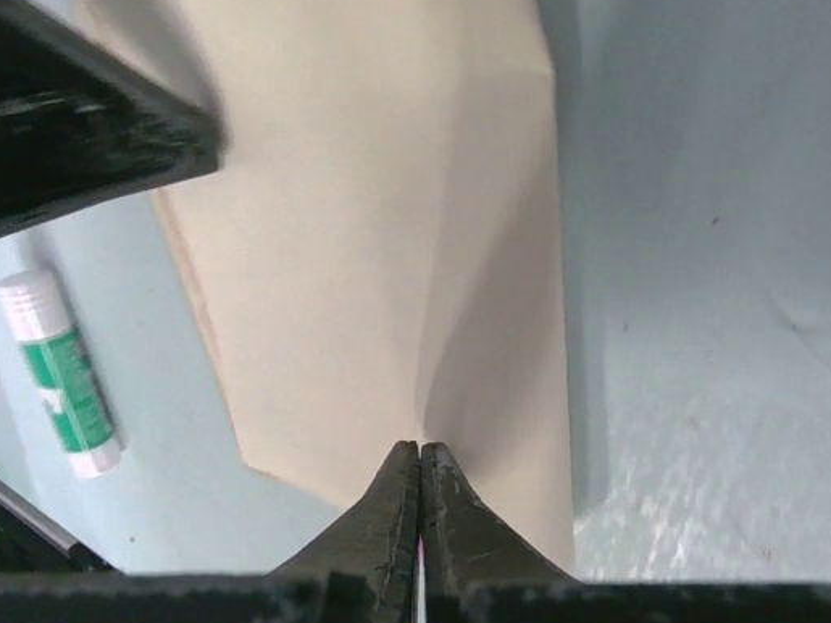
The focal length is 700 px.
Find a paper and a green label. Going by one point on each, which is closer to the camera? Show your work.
Paper: at (394, 344), depth ≈ 17.2 cm
Green label: at (63, 373), depth ≈ 25.7 cm
Compare the depths: 17.2 < 25.7
Closer: paper
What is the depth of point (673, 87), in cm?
11.1
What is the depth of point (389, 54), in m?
0.134
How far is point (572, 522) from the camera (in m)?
0.164
